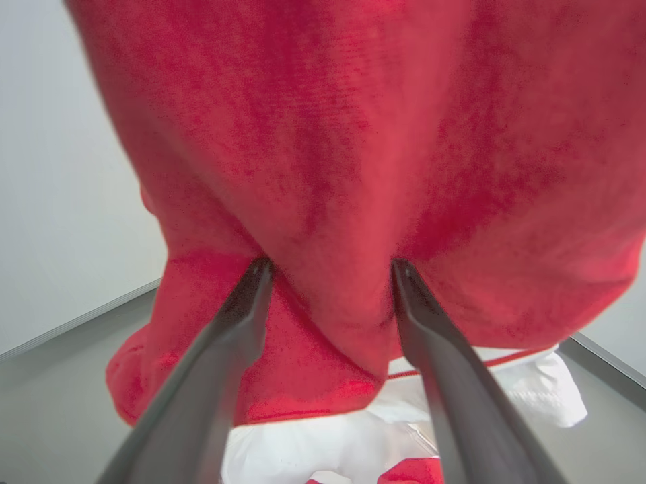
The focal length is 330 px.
Find the depth of pixel (30, 407). In centimetres, please. A rough figure will do. Answer in a sentence.
Answer:
Pixel (30, 407) is at a depth of 46 cm.
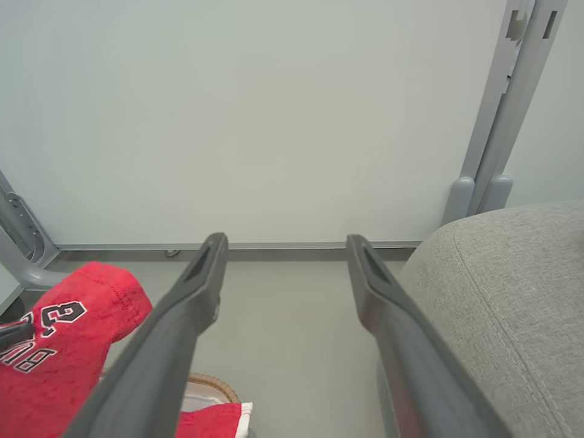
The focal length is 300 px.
Find the depth of pixel (285, 117). In centimetres, please. A rough figure will do. Answer in a sentence.
Answer:
Pixel (285, 117) is at a depth of 50 cm.
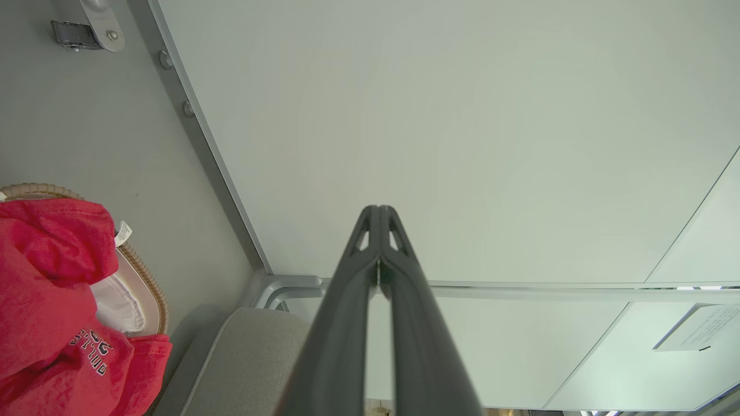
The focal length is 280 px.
Find the depth of pixel (341, 81). In centimetres, please. A rough figure will do. Answer in a sentence.
Answer:
Pixel (341, 81) is at a depth of 52 cm.
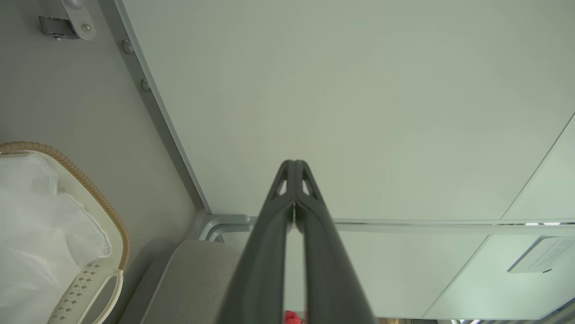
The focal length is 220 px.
Find the depth of pixel (413, 213). In centimetres, please. A rough figure will do. Answer in a sentence.
Answer:
Pixel (413, 213) is at a depth of 78 cm.
